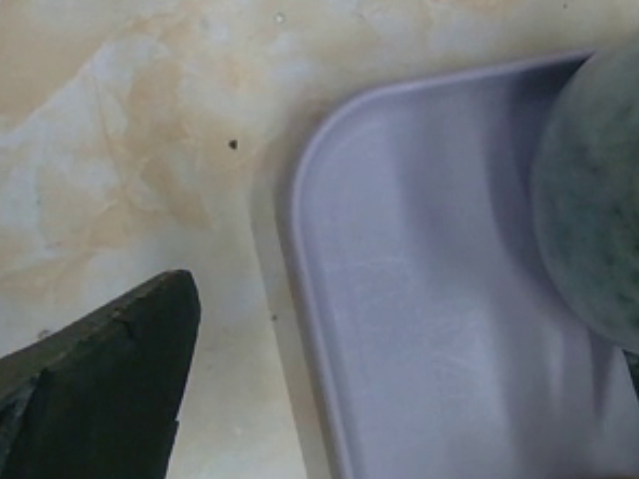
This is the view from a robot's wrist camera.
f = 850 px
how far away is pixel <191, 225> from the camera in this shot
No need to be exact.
Measured from the camera, pixel <191, 225> is 23cm away.
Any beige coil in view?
No
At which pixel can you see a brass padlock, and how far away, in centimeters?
I don't see any brass padlock in this image.
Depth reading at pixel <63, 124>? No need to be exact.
The depth of pixel <63, 124> is 22cm.
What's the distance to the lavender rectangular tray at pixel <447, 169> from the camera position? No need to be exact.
The distance from the camera to the lavender rectangular tray at pixel <447, 169> is 24cm.
